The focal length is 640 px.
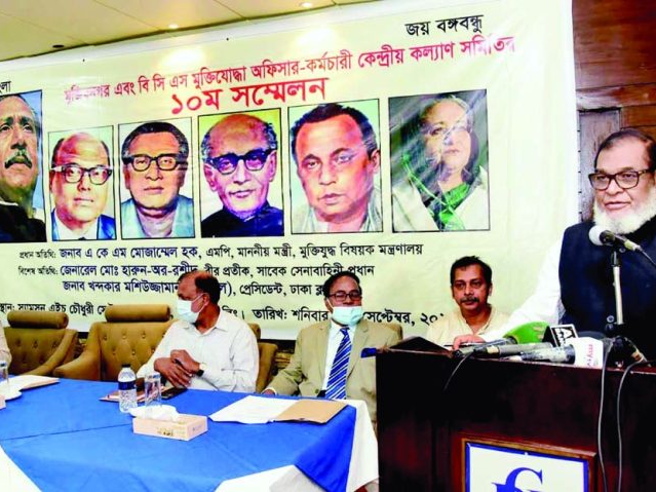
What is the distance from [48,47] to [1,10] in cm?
77

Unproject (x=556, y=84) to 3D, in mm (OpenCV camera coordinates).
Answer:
(1202, -846, 3342)

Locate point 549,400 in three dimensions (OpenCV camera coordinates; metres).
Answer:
(0.47, 0.33, 1.35)

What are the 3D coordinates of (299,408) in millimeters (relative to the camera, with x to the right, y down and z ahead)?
(-105, 591, 2312)

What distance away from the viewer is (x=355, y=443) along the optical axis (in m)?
2.29

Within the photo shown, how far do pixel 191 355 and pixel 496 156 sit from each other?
6.43ft

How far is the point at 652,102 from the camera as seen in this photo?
3.22m

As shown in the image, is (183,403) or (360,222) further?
(360,222)

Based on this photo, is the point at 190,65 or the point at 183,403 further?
the point at 190,65

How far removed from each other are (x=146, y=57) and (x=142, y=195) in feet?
3.04

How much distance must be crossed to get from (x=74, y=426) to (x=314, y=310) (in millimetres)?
1869

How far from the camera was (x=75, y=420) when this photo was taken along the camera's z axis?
234 centimetres

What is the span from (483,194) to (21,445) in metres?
2.52

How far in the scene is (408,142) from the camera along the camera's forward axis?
3.64 metres

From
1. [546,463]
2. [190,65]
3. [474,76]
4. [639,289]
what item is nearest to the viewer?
[546,463]

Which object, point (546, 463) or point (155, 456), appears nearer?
point (546, 463)

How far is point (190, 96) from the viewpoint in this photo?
13.6 ft

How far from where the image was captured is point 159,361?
3.11 meters

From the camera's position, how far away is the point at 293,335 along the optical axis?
3971 millimetres

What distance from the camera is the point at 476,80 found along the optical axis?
350 centimetres

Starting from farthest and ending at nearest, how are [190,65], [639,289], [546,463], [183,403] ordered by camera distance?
[190,65] > [183,403] > [639,289] > [546,463]

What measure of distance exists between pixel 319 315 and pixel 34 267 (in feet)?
7.34

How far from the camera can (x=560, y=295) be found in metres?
2.05
